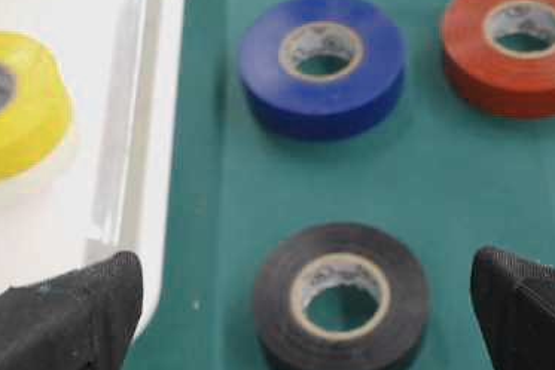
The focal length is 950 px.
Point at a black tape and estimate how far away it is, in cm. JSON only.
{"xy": [326, 363], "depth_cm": 33.9}
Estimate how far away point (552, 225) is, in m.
0.385
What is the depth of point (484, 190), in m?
0.397
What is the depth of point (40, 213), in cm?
40.4
